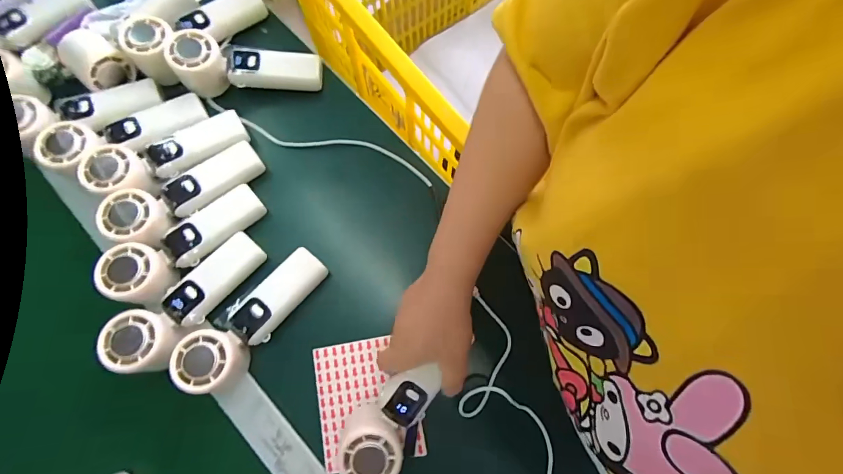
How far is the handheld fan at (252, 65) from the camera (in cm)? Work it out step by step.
Endpoints: (163, 54), (322, 88)
Real size ≈ 19.4 cm
Apparent size = √((322 − 163)² + (88 − 54)²) = 163 px
Focal length ≈ 390 px
Depth = focal length × real size / apparent size = 390 × 19.4 / 163 = 46.4 cm
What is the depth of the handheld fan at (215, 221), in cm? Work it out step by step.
Endpoints: (99, 291), (266, 208)
Real size ≈ 19.6 cm
Apparent size = √((266 − 99)² + (291 − 208)²) = 186 px
Depth = focal length × real size / apparent size = 390 × 19.6 / 186 = 41.1 cm
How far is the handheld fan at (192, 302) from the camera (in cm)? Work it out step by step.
Endpoints: (102, 366), (266, 254)
Real size ≈ 20.0 cm
Apparent size = √((266 − 102)² + (366 − 254)²) = 199 px
Depth = focal length × real size / apparent size = 390 × 20.0 / 199 = 39.2 cm
